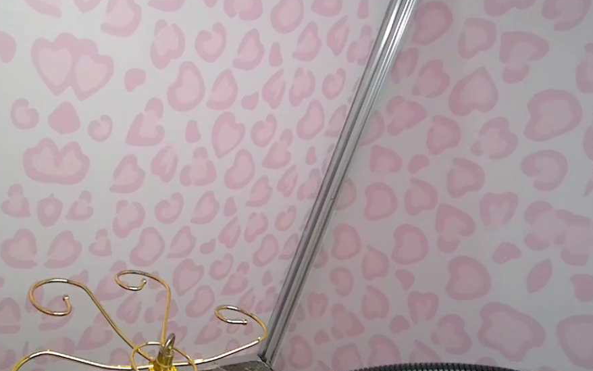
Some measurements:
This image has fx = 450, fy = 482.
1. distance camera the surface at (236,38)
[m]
0.779
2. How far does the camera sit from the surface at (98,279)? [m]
0.710
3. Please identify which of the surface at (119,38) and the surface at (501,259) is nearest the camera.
surface at (119,38)
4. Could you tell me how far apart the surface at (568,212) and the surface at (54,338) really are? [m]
0.819
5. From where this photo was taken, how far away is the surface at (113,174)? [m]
0.677
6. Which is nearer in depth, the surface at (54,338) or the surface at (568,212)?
surface at (54,338)
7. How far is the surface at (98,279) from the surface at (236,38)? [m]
0.442
